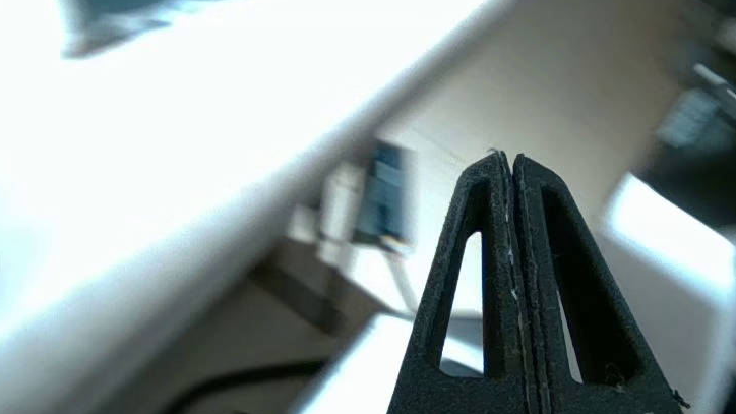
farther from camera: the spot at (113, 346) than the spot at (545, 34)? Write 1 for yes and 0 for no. 0
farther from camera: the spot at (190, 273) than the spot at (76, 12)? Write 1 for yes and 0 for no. 0
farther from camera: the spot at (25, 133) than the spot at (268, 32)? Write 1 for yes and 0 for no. 0
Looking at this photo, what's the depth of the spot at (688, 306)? Around 261 mm
